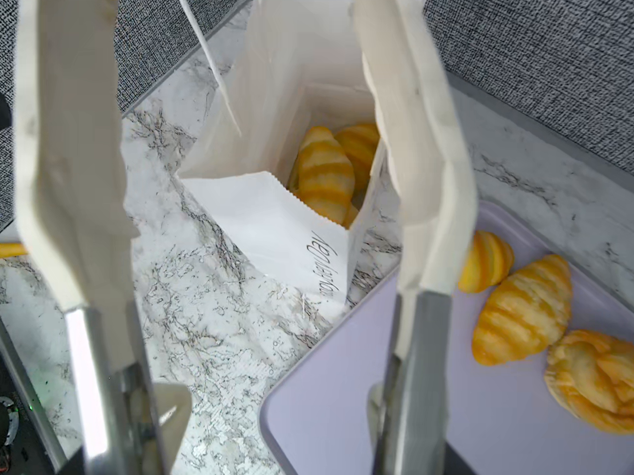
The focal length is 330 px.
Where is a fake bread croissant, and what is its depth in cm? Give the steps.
Position in the image: (602, 379)
Endpoints: (597, 427), (630, 344)
Apparent size = √((630 − 597)² + (427 − 344)²) = 89 px
True size ≈ 7.8 cm
Depth = focal length × true size / apparent size = 330 × 7.8 / 89 = 28.9 cm
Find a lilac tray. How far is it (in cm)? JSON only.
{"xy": [560, 470], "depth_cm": 31.6}
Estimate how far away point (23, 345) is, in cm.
47.7
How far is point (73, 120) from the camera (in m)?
0.072
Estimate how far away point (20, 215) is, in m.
0.061
